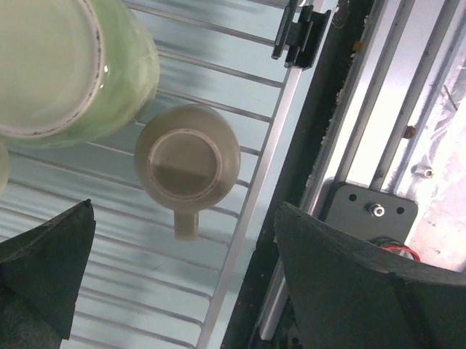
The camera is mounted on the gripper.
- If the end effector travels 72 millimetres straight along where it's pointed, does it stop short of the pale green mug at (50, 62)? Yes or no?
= No.
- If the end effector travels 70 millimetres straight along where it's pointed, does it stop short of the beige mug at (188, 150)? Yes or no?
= No.
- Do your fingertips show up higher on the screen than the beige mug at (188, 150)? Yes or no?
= No.
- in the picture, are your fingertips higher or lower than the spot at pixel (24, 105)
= Lower.
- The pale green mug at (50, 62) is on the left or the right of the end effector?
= left
